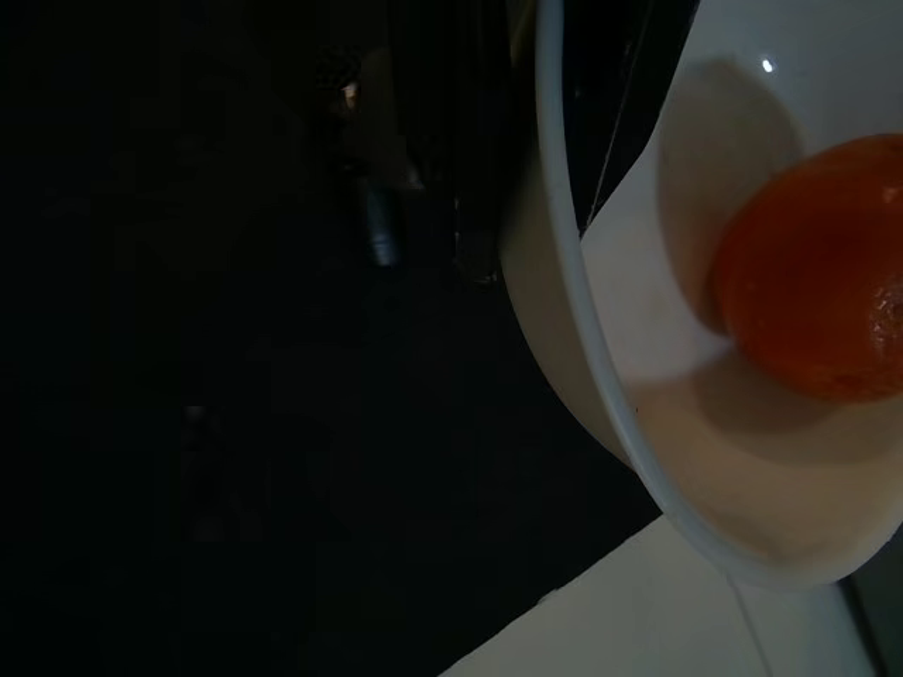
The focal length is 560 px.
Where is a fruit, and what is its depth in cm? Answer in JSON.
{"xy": [820, 282], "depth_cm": 11.0}
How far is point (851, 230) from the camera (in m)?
0.107
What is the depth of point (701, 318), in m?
0.136
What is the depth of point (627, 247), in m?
0.128
